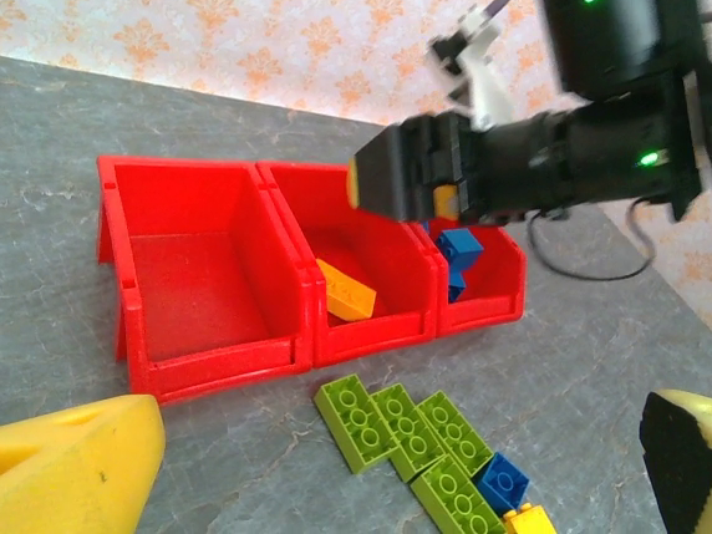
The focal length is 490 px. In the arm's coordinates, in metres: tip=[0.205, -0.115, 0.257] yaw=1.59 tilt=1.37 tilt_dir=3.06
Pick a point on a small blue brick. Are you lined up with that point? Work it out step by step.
Small blue brick: pixel (502, 483)
Going straight down, the gripper lands: below the image
Offset right in the image: about 0.193 m
Offset up in the image: about 0.121 m
Image right, in the arm's axes = (cos(yaw), sin(yaw)) = (cos(1.59), sin(1.59)) = (-0.019, 1.000)
Image up, in the arm's axes = (-sin(yaw), cos(yaw)) = (-1.000, -0.019)
Move = offset right * image right + offset up * image up = 0.193 * (-0.019, 1.000) + 0.121 * (-1.000, -0.019) = (-0.125, 0.191) m
Target = tip + move = (0.205, -0.115) + (-0.125, 0.191) = (0.080, 0.076) m
Length of the move = sqrt((-0.125)^2 + 0.191^2) = 0.228 m
Lined up (within 0.02 m)? 0.228 >= 0.02, so no
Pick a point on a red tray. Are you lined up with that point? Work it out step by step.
Red tray: pixel (214, 244)
Going straight down, the gripper lands: below the image
Offset right in the image: about -0.070 m
Offset up in the image: about 0.286 m
Image right, in the arm's axes = (cos(yaw), sin(yaw)) = (cos(1.59), sin(1.59)) = (-0.019, 1.000)
Image up, in the arm's axes = (-sin(yaw), cos(yaw)) = (-1.000, -0.019)
Move = offset right * image right + offset up * image up = -0.070 * (-0.019, 1.000) + 0.286 * (-1.000, -0.019) = (-0.285, -0.075) m
Target = tip + move = (0.205, -0.115) + (-0.285, -0.075) = (-0.080, -0.190) m
Length of the move = sqrt((-0.285)^2 + (-0.075)^2) = 0.295 m
Lined up (within 0.02 m)? 0.295 >= 0.02, so no
